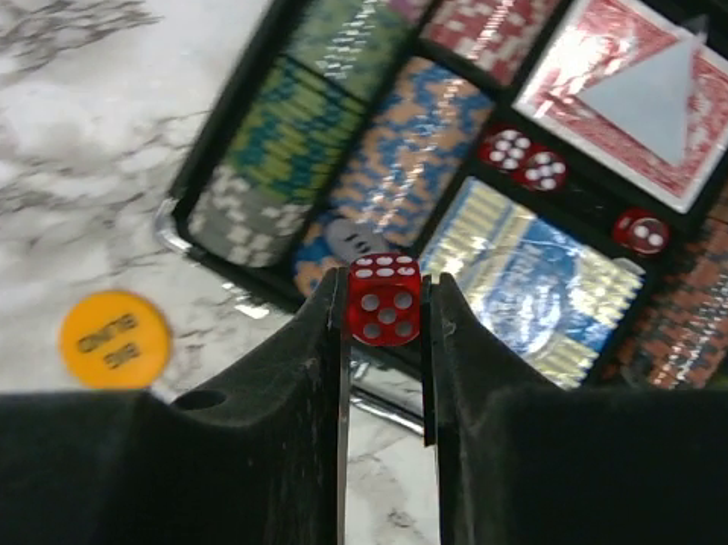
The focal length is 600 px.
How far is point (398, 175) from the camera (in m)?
0.226
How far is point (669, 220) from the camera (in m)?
0.262
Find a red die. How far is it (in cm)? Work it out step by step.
Location: (383, 313)
Endpoints: (382, 345), (385, 254)
Size in the image = √((385 − 382)² + (345 − 254)²) = 91 px
Actual size ≈ 2.3 cm
Depth = focal length × actual size ÷ size in the image = 600 × 2.3 ÷ 91 = 15.2 cm
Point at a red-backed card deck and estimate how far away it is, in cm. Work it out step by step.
Location: (610, 32)
Endpoints: (553, 38), (725, 147)
Size in the image = √((725 − 553)² + (147 − 38)²) = 204 px
Actual size ≈ 9.0 cm
Depth = focal length × actual size ÷ size in the image = 600 × 9.0 ÷ 204 = 26.5 cm
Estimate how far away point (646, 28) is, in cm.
24.7
